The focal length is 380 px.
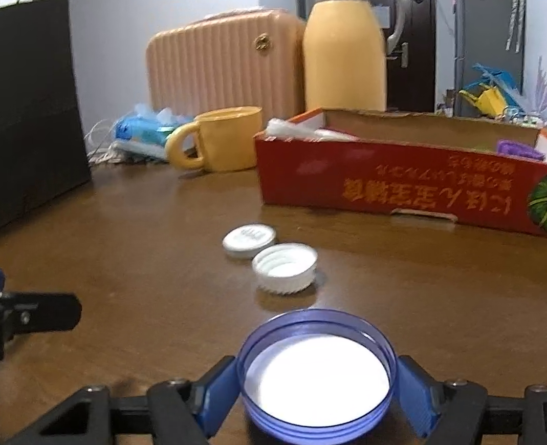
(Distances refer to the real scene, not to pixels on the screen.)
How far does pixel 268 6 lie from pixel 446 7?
246.9 cm

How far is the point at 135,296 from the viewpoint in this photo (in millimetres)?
260

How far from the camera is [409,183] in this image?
1.048 feet

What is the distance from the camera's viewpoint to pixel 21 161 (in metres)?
0.47

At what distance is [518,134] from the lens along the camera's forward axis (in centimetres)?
44.3

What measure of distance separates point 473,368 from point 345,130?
0.44 meters

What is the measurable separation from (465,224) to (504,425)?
0.27m

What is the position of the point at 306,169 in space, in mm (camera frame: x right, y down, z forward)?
(30, -50, 354)

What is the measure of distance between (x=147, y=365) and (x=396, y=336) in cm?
14.1

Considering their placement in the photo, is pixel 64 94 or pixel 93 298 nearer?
pixel 93 298

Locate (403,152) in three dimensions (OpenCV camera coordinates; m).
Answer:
(0.109, -0.062, 0.310)

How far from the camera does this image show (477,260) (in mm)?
259

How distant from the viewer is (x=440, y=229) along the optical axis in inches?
12.22

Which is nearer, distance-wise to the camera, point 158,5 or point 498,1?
point 498,1

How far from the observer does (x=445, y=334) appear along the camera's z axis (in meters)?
0.19

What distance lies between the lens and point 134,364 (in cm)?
19.6

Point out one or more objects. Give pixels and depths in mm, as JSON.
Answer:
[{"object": "open red cardboard box", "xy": [418, 191], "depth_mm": 319}, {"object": "blue-rimmed lid", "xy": [316, 375], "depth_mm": 141}, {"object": "ribbed white cap", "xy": [284, 267], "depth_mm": 248}, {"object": "flat white lid", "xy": [248, 240], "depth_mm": 298}]

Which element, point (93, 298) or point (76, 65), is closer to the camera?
point (93, 298)
